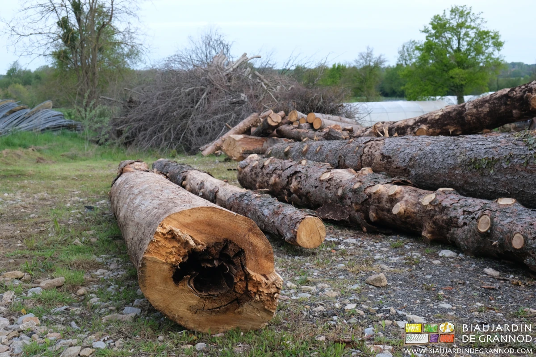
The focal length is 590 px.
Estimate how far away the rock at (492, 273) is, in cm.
443.5
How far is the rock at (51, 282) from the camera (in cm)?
417.3
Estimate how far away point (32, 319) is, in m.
3.522
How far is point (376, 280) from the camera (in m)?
4.179
